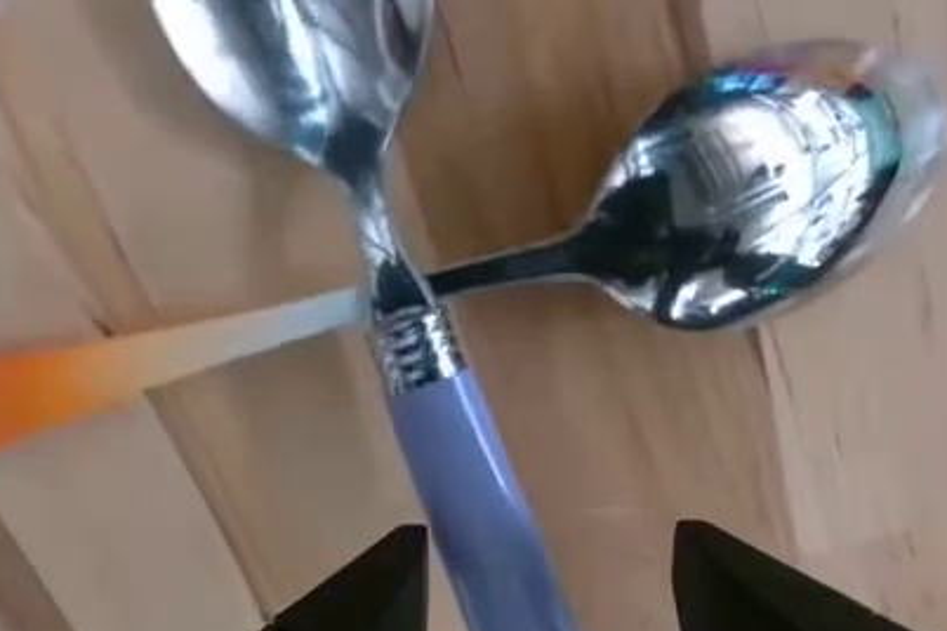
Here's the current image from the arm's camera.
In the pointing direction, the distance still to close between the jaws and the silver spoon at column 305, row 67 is 1.5 cm.
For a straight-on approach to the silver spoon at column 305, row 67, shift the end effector 3.4 cm to the left and 6.5 cm up.
